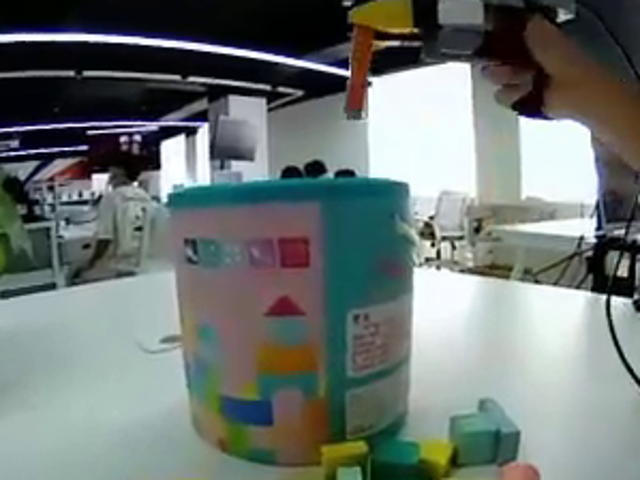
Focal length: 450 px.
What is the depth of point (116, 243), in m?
2.821
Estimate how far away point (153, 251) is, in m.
2.693
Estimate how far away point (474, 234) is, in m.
4.488
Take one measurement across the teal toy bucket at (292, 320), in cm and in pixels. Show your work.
Physical span ≈ 17.0 cm
Edges: (183, 333), (409, 311)
Span in the image = √((409 - 183)² + (333 - 311)²) = 227 px
